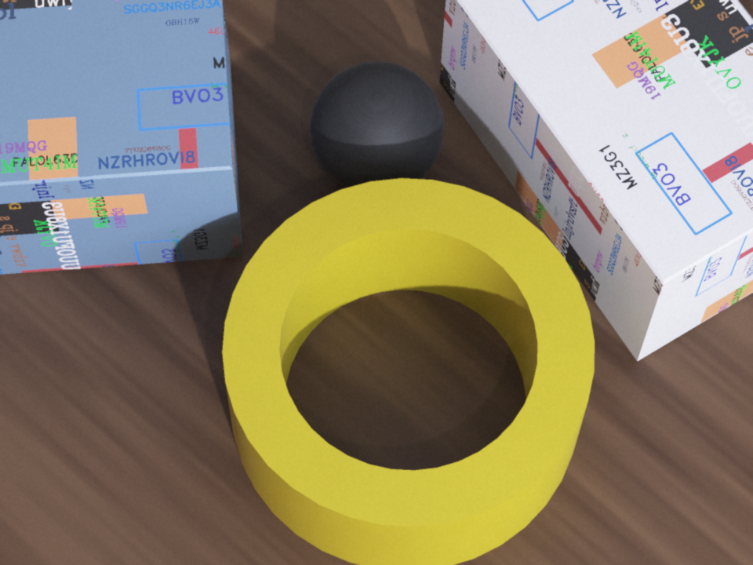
**Does the ball at pixel (376, 125) lie beyond 160 cm of the camera?**
no

**what is distance of the surface at (591, 66) to the camera
(in centimetres)**
67.0 cm

**How much distance lies between the ball at pixel (376, 125) and the surface at (706, 51), point to point in centimetres?**
10.3 cm

**Can you measure the surface at (342, 272) to the surface at (56, 308) in centimetres?**
9.5 cm

